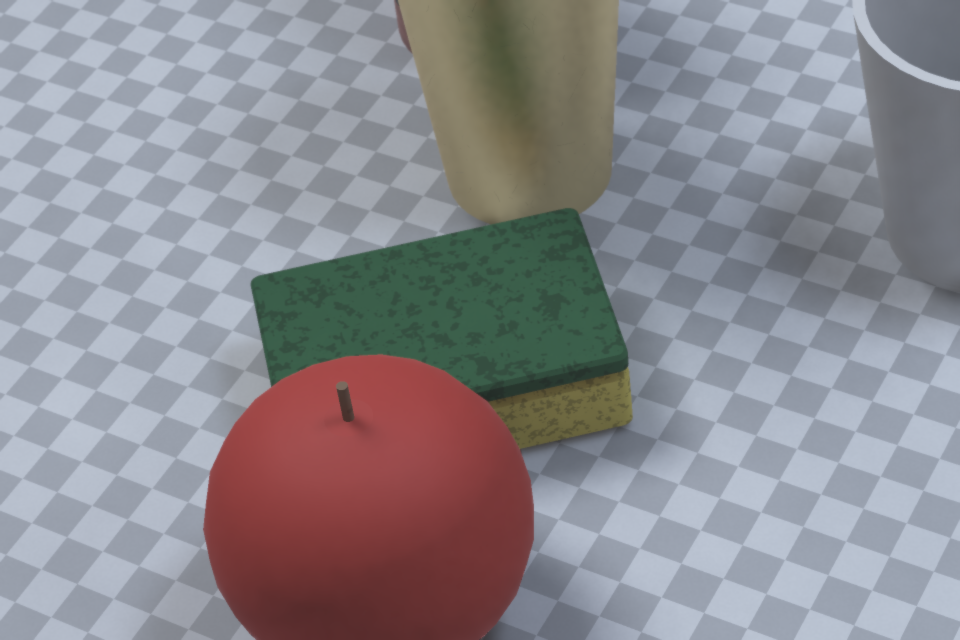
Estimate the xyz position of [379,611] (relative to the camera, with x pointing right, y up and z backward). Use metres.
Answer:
(-0.021, -0.061, -0.485)

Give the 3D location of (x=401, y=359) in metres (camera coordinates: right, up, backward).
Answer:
(-0.017, -0.009, -0.515)

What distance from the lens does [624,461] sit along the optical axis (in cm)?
56.6

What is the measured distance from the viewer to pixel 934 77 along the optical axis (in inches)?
21.16

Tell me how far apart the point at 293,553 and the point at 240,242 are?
16.7 centimetres

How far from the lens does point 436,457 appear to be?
49.0cm

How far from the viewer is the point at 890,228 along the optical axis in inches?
23.60

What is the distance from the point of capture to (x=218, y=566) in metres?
0.50

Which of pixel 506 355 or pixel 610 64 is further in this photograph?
pixel 610 64

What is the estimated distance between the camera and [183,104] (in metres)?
0.68

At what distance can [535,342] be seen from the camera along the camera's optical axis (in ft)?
1.84

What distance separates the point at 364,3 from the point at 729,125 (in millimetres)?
125

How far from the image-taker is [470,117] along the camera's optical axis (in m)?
0.60

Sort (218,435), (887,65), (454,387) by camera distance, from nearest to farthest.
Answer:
(454,387), (887,65), (218,435)

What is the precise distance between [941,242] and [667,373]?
0.08 metres

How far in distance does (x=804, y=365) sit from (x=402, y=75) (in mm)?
163

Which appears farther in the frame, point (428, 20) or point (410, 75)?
point (410, 75)
